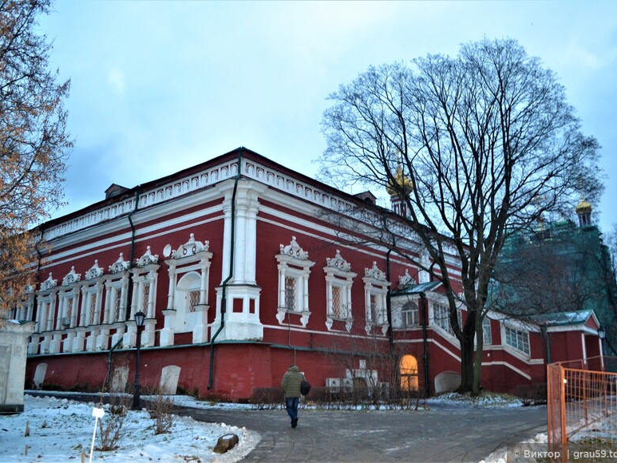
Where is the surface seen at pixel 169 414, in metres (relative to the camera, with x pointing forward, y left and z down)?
(12.62, 2.90, 3.83)

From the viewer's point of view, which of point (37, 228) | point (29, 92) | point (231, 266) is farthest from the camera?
point (231, 266)

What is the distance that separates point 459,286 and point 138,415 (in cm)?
2281

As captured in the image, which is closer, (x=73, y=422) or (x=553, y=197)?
(x=73, y=422)

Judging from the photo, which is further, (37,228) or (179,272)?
(179,272)

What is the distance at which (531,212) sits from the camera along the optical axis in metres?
21.9

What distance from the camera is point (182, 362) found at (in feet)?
71.2

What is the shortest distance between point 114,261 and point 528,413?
60.7 ft

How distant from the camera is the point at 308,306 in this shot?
23706mm

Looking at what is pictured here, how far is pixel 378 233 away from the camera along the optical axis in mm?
27497

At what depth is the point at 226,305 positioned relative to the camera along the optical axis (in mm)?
20706

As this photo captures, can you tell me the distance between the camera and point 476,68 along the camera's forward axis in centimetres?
2218

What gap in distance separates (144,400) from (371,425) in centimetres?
886

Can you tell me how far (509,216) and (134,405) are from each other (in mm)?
14251

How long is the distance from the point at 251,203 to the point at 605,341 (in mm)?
27623

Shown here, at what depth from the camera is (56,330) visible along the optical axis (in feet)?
94.4

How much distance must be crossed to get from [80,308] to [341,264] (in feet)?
40.8

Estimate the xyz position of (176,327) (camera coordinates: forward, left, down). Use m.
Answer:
(22.77, 4.99, 3.63)

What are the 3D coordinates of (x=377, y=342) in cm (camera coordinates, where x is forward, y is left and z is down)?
(2480, -287, 456)

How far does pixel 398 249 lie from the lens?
78.2 feet

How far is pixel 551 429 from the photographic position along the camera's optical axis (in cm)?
883

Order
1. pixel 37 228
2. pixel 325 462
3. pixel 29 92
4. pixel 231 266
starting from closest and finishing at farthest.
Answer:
pixel 325 462
pixel 29 92
pixel 37 228
pixel 231 266

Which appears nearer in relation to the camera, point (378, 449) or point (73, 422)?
point (378, 449)
